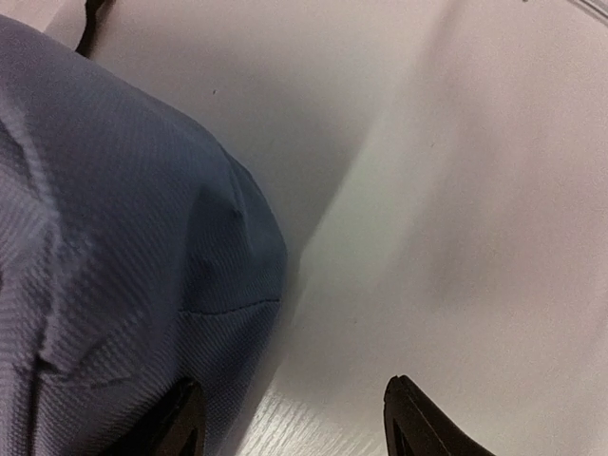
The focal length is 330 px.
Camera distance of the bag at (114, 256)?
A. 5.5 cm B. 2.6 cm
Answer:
A
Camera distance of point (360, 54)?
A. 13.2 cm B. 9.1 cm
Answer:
A
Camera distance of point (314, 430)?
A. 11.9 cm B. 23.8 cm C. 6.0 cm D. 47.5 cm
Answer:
A
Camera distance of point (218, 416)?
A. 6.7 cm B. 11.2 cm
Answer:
B
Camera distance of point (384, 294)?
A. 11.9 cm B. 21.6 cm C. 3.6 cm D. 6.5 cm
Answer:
A
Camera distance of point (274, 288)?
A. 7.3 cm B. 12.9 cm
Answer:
B
